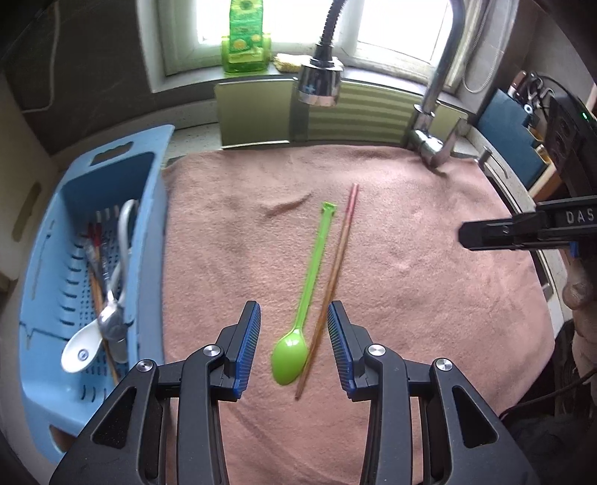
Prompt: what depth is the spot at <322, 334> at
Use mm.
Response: It's 172mm away.

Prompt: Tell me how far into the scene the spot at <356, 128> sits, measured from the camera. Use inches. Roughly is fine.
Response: Maybe 14in.

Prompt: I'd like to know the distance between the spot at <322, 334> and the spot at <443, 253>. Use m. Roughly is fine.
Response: About 0.16m apart.

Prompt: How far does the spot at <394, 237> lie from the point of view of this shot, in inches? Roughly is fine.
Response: 9in.

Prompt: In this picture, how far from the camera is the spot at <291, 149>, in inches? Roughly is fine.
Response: It's 11in away.

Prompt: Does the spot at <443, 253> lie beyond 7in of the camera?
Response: Yes

